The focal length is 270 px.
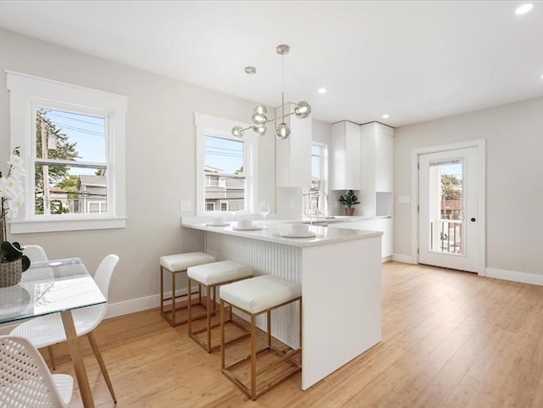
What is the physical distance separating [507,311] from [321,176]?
3341 millimetres

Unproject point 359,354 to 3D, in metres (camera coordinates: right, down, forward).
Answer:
(0.70, 1.19, 2.17)

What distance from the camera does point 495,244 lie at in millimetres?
4307

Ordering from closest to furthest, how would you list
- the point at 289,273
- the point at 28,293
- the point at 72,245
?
the point at 28,293 → the point at 289,273 → the point at 72,245

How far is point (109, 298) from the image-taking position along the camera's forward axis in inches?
116

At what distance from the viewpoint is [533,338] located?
2397mm

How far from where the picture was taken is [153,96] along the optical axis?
322cm

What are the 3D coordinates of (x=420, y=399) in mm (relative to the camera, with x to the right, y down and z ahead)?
(923, 1212, 1686)

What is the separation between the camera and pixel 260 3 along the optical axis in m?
2.10

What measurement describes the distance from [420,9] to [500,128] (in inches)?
127

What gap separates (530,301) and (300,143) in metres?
3.56

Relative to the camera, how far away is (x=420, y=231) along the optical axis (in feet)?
17.0

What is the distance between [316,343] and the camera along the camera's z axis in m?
1.86

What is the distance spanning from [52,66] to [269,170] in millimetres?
2759

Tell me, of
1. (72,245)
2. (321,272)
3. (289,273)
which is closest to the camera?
(321,272)

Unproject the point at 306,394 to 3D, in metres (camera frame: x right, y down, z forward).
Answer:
(0.23, 1.21, 1.74)

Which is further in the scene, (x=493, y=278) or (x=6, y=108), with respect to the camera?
(x=493, y=278)

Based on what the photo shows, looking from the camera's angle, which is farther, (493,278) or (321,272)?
(493,278)

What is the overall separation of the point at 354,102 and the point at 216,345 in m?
3.78

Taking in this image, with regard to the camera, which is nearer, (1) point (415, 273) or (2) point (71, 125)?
(2) point (71, 125)

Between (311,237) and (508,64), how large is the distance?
10.1ft

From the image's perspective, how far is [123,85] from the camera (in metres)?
3.03

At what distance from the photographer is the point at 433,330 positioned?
8.47ft
